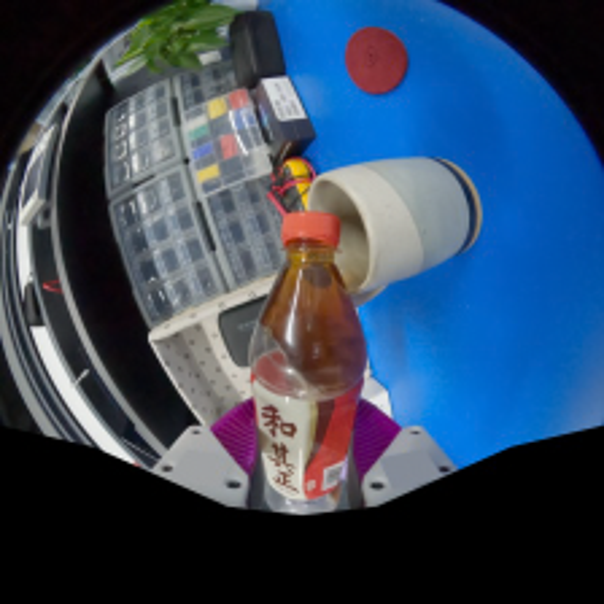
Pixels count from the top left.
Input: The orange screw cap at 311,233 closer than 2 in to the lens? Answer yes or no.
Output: No
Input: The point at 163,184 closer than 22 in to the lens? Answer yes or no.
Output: Yes
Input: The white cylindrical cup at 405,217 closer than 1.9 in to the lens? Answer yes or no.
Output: No
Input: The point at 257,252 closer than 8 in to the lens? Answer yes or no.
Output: No
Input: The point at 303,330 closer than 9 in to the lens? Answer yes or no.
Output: Yes
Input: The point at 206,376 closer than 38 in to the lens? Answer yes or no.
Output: Yes
